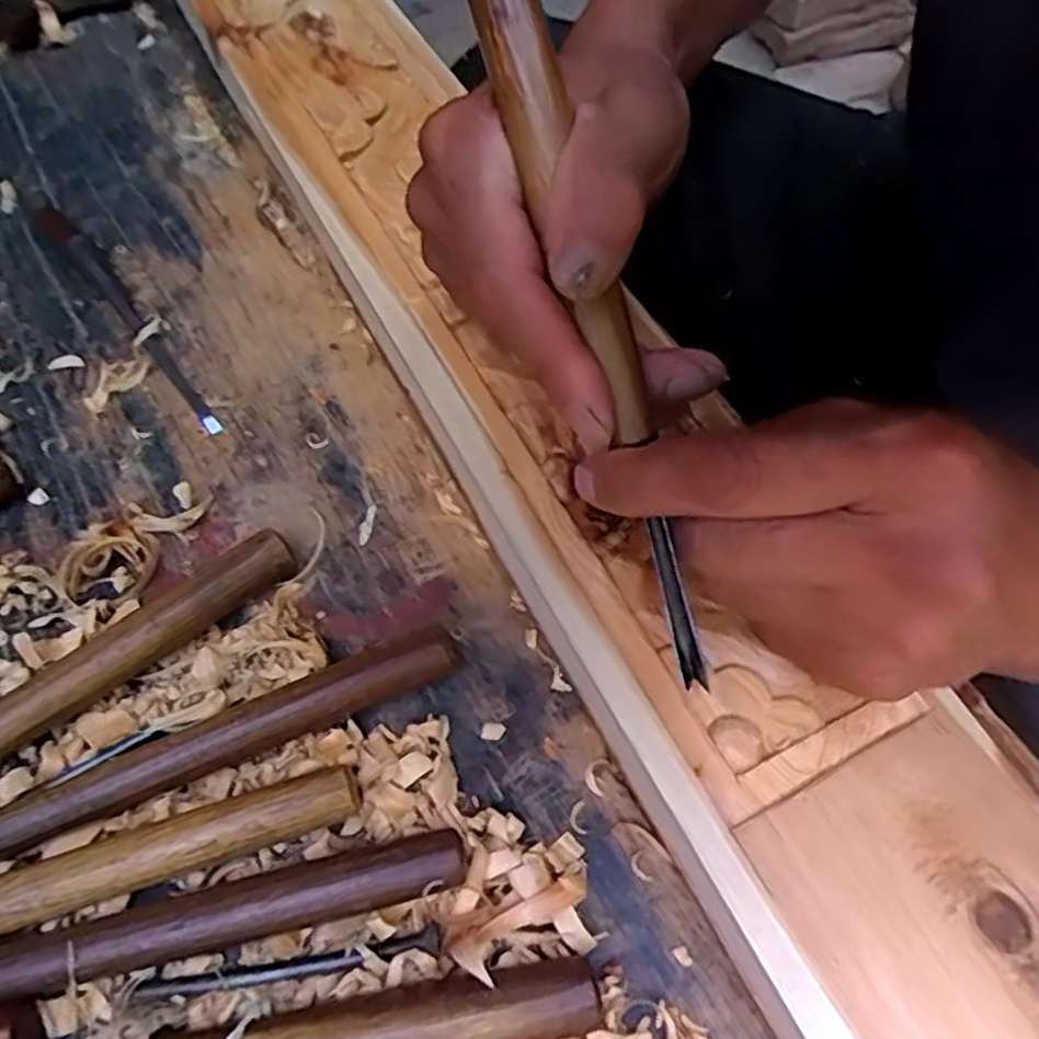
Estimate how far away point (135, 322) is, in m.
0.32
